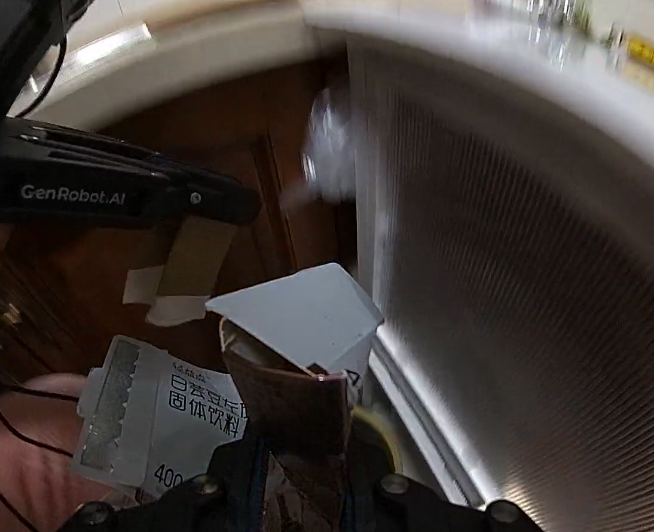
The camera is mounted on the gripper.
Q1. Find the difference in distance from the camera, pixel (515, 396) versus pixel (600, 183). Answer in inches. Number only.
A1. 4.4

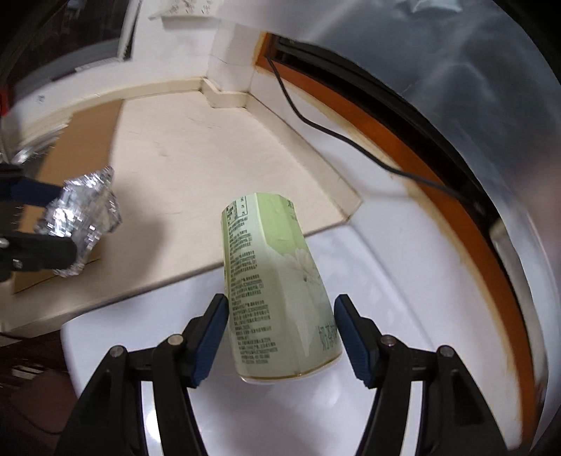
Q2. Find the difference in distance from the camera, pixel (451, 287) versus pixel (405, 84). Answer in inches. Number only.
A2. 2.1

